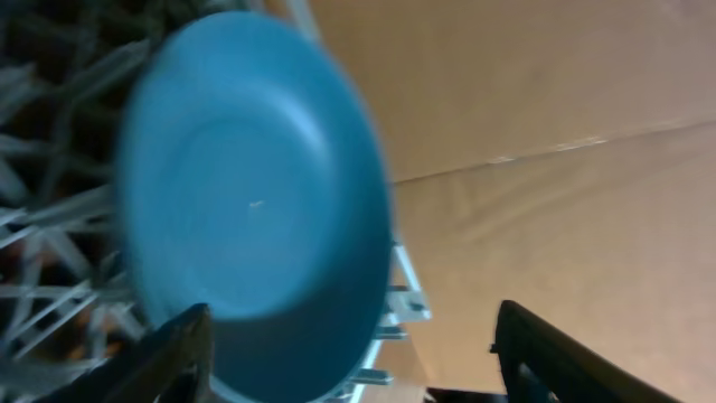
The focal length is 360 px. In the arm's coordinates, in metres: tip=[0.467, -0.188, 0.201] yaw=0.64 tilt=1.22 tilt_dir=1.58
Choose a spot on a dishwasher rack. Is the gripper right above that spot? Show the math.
Dishwasher rack: pixel (45, 270)
Spot straight below the gripper: (43, 346)
Gap right in the picture: about -0.011 m
Gap up in the picture: about 0.038 m
Picture right, in the arm's axes = (cos(yaw), sin(yaw)) = (cos(0.64), sin(0.64)) = (0.802, 0.597)
Picture up, in the arm's axes = (-sin(yaw), cos(yaw)) = (-0.597, 0.802)
Move = gap right * picture right + gap up * picture up = -0.011 * (0.802, 0.597) + 0.038 * (-0.597, 0.802) = (-0.032, 0.024) m
New position = tip + move = (0.467, -0.188) + (-0.032, 0.024) = (0.435, -0.164) m
Length of the move = sqrt((-0.032)^2 + 0.024^2) = 0.040 m
Lined up (within 0.02 m)? 0.040 >= 0.02, so no
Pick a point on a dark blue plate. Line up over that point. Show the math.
Dark blue plate: pixel (252, 212)
Spot straight below the gripper: (43, 346)
Gap right in the picture: about 0.060 m
Gap up in the picture: about 0.080 m
Picture right, in the arm's axes = (cos(yaw), sin(yaw)) = (cos(0.64), sin(0.64)) = (0.802, 0.597)
Picture up, in the arm's axes = (-sin(yaw), cos(yaw)) = (-0.597, 0.802)
Move = gap right * picture right + gap up * picture up = 0.060 * (0.802, 0.597) + 0.080 * (-0.597, 0.802) = (0.000, 0.100) m
New position = tip + move = (0.467, -0.188) + (0.000, 0.100) = (0.467, -0.088) m
Length of the move = sqrt(0.000^2 + 0.100^2) = 0.100 m
Lined up already (within 0.02 m)? 0.100 >= 0.02, so no
